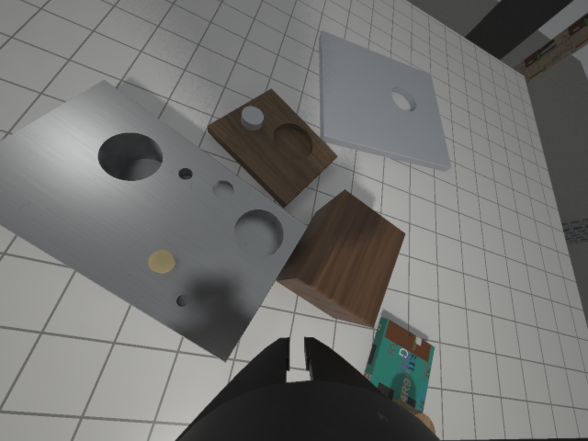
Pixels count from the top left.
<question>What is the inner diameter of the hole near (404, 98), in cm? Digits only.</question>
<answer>4</answer>
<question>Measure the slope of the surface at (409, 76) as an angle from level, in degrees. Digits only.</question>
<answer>0</answer>
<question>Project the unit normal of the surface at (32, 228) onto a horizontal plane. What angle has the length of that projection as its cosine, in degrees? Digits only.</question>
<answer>90</answer>
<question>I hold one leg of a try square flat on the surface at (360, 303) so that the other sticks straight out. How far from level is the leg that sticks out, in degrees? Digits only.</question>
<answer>90</answer>
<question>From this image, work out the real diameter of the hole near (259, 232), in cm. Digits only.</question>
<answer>3</answer>
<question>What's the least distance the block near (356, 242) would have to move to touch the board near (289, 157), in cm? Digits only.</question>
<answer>2</answer>
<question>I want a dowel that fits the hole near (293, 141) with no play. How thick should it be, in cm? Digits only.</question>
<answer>4</answer>
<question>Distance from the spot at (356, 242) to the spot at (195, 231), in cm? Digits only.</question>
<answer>10</answer>
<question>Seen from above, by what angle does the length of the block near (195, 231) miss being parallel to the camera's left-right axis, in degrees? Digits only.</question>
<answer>32</answer>
